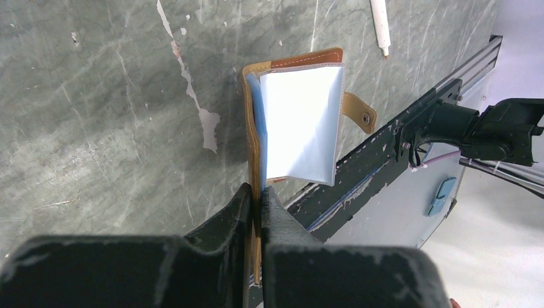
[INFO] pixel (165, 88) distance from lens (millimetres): 180
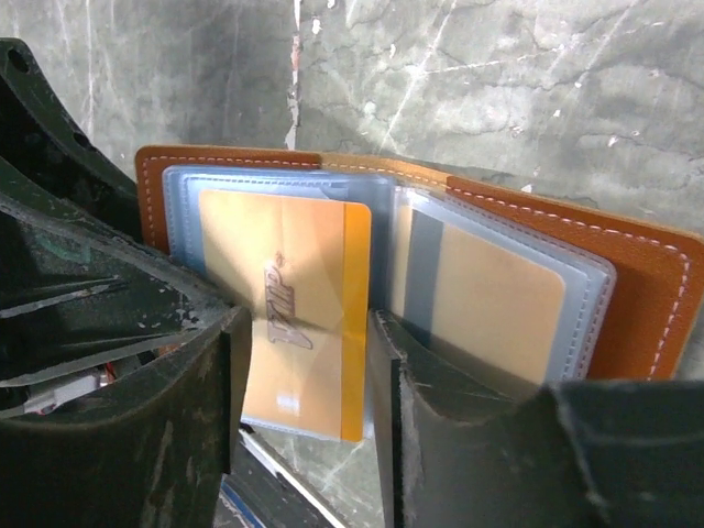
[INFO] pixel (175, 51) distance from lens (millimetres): 200
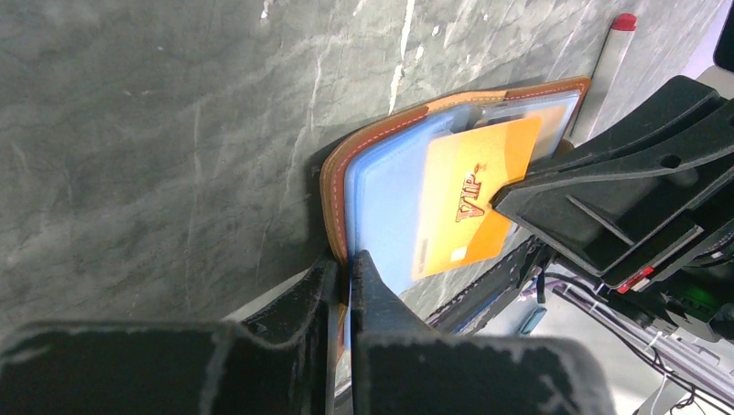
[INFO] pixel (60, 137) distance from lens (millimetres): 71
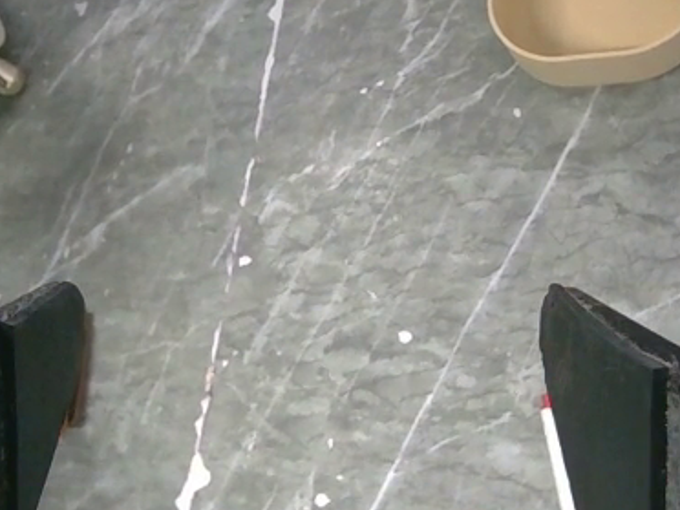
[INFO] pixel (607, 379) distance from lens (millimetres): 112
